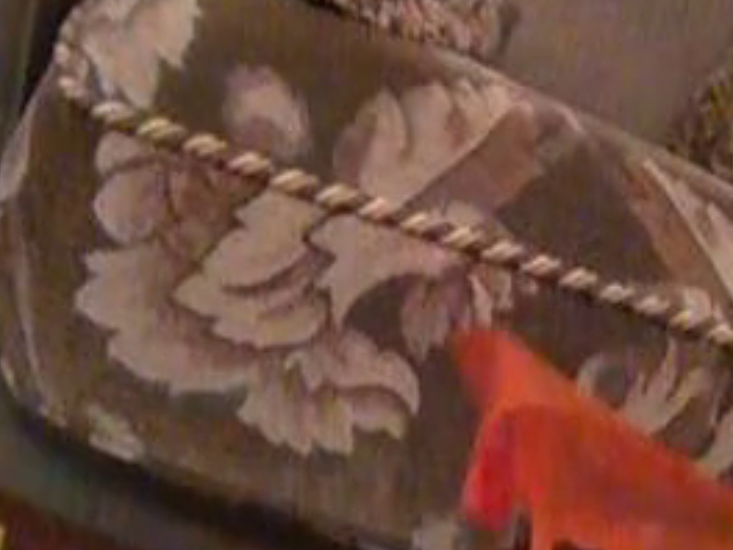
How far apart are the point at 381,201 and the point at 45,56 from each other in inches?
8.65

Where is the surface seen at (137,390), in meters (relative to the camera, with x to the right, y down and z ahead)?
(-0.122, 0.047, 0.518)

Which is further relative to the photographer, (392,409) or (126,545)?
(126,545)

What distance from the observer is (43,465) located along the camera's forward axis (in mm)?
627

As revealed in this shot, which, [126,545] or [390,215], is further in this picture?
[126,545]

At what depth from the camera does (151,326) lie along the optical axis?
510 millimetres

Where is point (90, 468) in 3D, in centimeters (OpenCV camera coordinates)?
(-17.7, 9.5, 62.5)

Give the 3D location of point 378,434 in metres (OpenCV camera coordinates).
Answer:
(0.009, 0.068, 0.522)

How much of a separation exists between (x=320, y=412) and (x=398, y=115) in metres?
0.136

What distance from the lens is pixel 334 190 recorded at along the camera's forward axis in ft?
1.663

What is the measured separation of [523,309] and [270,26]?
194mm

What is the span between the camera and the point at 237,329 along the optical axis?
0.511 m

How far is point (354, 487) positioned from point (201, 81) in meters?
0.190

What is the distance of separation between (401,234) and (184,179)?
0.118 metres

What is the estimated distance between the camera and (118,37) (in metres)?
0.526

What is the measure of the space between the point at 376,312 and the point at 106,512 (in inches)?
9.39

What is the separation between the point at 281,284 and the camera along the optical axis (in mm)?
510

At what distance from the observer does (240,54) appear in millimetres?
526

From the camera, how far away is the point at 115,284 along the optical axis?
509 millimetres

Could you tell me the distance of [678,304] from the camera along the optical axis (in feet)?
1.728
